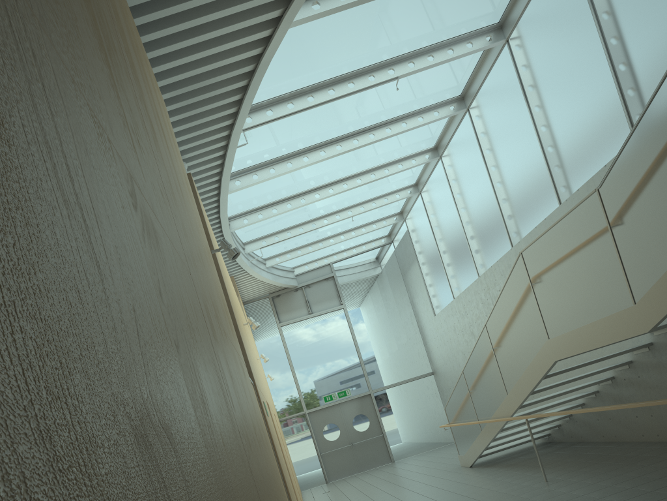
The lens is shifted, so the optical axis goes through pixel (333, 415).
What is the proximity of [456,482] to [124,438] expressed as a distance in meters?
8.79

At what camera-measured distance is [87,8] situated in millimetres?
1295

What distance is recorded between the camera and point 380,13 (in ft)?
21.6

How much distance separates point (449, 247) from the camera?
40.1ft

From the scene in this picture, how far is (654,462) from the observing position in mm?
6152

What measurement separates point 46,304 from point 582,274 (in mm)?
5416

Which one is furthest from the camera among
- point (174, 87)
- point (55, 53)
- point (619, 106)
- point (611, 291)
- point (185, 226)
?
point (619, 106)

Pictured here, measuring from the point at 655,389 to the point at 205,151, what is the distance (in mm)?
6471

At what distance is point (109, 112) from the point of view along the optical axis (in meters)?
1.12

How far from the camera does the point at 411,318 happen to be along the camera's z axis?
53.3 feet

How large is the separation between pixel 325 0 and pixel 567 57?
3.06 meters

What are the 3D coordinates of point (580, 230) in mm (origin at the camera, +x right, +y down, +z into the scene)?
(2195, -1652, 4927)

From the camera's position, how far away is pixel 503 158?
8891mm

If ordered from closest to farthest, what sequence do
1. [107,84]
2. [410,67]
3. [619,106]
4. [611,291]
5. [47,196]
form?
1. [47,196]
2. [107,84]
3. [611,291]
4. [619,106]
5. [410,67]

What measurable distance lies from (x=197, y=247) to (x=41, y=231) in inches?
89.4

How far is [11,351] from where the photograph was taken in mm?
359

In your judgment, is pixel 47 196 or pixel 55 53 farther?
pixel 55 53

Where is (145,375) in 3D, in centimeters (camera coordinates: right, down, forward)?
(-25, -5, 72)

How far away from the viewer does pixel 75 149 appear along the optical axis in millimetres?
725

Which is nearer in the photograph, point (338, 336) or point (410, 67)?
point (410, 67)

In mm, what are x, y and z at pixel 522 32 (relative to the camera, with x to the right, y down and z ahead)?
(2539, -5164, 7451)

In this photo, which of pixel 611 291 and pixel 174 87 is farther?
pixel 174 87

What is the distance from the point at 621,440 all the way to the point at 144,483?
8612 millimetres
